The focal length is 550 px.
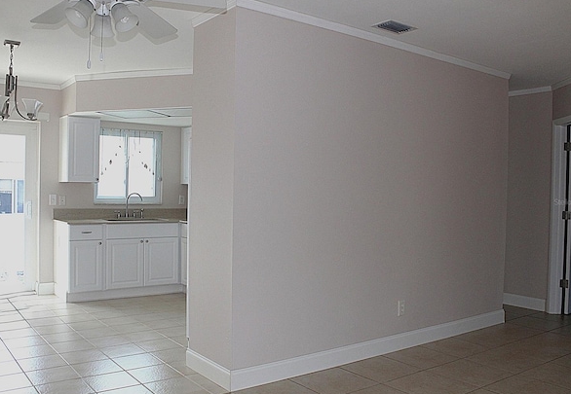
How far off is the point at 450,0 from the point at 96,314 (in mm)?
4371

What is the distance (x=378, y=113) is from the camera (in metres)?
4.34

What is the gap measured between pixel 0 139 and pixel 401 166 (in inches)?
184

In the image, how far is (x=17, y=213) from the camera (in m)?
6.51

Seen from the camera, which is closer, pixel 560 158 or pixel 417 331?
pixel 417 331

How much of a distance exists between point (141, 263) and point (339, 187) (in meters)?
3.44

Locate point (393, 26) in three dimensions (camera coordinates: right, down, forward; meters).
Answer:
(0.77, -1.23, 4.00)

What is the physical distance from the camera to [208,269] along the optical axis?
3.79m

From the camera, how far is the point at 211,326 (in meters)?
3.73

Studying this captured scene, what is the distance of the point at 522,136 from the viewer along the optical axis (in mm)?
6307

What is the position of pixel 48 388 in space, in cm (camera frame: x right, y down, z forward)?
(-151, 122, 349)

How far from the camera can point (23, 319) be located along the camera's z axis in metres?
5.30

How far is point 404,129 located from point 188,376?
2549 millimetres

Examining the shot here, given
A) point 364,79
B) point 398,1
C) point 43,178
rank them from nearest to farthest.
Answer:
point 398,1, point 364,79, point 43,178

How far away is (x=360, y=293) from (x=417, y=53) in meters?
2.03

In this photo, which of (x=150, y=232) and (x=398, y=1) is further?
(x=150, y=232)

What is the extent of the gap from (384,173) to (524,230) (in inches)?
109

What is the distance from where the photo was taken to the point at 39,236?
6576mm

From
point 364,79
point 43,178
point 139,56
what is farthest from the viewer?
point 43,178

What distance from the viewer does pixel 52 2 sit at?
363 centimetres

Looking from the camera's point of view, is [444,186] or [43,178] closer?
[444,186]

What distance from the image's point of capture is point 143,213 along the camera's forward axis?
24.2 ft

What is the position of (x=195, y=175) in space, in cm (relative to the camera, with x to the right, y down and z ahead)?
(-64, -15, 393)
